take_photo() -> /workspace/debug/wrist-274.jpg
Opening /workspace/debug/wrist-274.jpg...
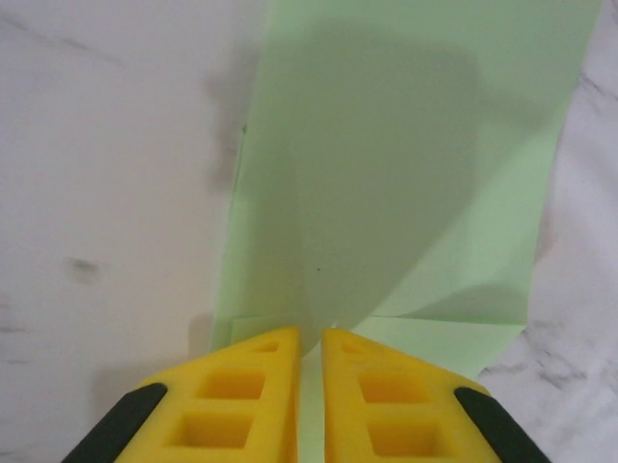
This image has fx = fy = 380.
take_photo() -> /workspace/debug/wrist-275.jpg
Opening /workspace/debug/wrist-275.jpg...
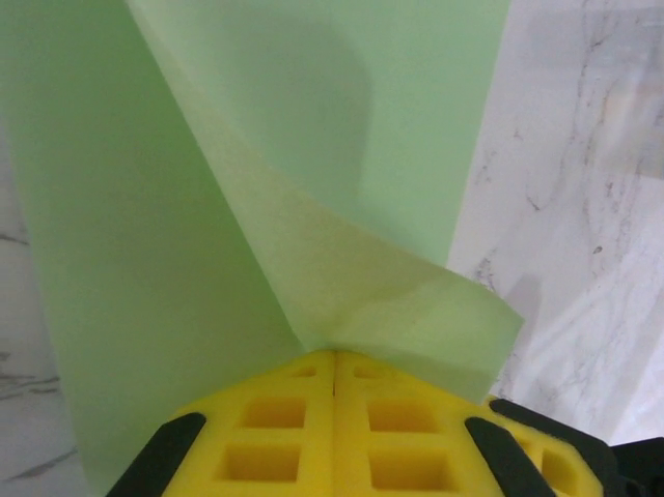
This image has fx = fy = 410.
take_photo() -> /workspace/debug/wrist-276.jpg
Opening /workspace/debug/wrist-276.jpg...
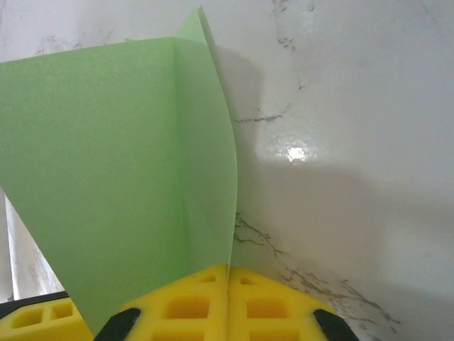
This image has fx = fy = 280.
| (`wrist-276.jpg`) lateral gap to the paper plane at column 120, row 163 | left: 1.5 inches |
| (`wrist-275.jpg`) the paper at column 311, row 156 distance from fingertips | 2.0 inches |
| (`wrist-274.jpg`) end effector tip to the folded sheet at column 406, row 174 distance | 2.0 inches |
